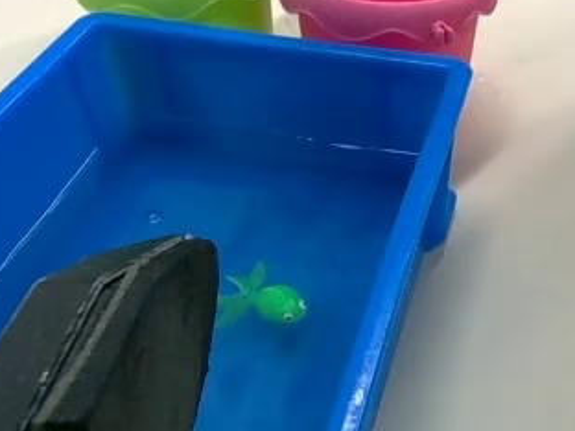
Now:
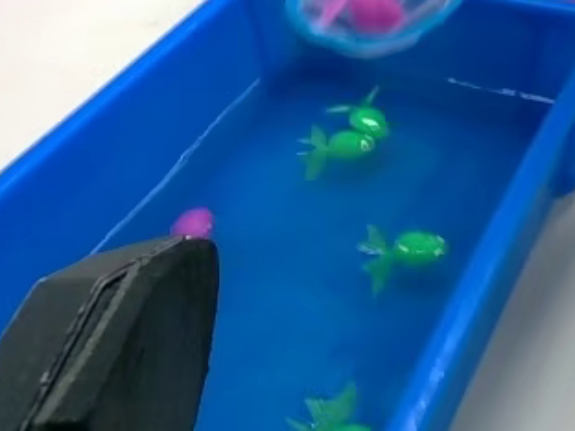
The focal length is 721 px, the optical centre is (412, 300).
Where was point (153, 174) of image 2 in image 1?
out of view
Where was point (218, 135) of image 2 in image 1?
[53, 218]
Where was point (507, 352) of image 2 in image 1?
[398, 427]
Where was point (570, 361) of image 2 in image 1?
[462, 427]
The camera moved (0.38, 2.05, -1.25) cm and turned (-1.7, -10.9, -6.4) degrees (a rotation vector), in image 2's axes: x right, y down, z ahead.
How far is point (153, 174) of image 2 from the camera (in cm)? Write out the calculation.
In image 1: out of view, so can't triangulate
Depth ≈ 31.9 cm
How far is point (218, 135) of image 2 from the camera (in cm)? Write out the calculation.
In image 1: (53, 218)
Lens distortion: small
Corrected for the turn = (53, 218) rotated by (1.7, 10.9, 6.4) degrees = (221, 173)
Shift in y = 173 − 135 = 38 px
Pixels from centre = 173 − 300 = -127 px
Depth = (focal length × move down − pixels from centre × move ahead) ÷ shift = (721 × 2.05 − (-127) × (-1.25)) ÷ 38 = (1478.05 − 158.75) ÷ 38 = 1319.3 ÷ 38 = 34.7 cm
